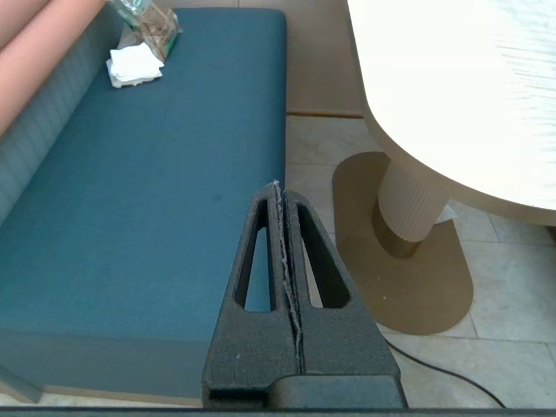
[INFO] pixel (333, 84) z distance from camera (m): 1.530
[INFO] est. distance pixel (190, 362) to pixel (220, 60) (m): 0.800
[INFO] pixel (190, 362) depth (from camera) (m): 0.610
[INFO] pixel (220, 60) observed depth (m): 1.048
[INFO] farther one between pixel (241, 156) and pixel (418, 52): pixel (241, 156)
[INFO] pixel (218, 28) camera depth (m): 1.176
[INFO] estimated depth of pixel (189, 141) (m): 0.816
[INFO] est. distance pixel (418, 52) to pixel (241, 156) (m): 0.390
